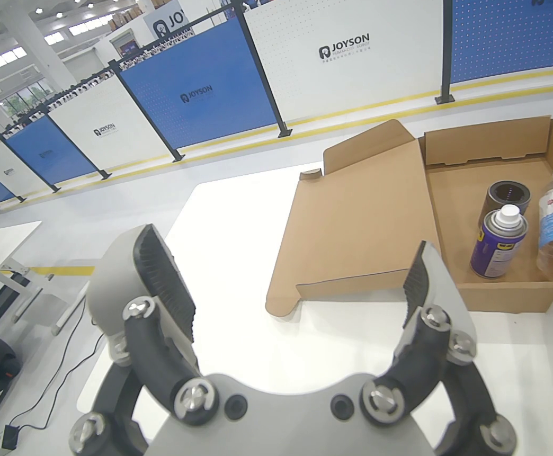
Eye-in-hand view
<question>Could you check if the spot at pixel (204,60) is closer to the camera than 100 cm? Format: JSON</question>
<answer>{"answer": false}</answer>
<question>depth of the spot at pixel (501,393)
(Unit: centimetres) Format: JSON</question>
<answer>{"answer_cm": 24.3}</answer>
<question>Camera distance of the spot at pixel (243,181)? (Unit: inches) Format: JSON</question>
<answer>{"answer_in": 27.9}</answer>
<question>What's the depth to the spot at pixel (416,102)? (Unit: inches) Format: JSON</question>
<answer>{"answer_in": 85.2}</answer>
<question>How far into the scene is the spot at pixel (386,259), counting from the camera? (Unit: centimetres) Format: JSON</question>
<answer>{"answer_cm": 34.3}</answer>
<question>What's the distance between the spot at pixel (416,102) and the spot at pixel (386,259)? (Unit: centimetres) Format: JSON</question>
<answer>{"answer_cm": 242.4}</answer>
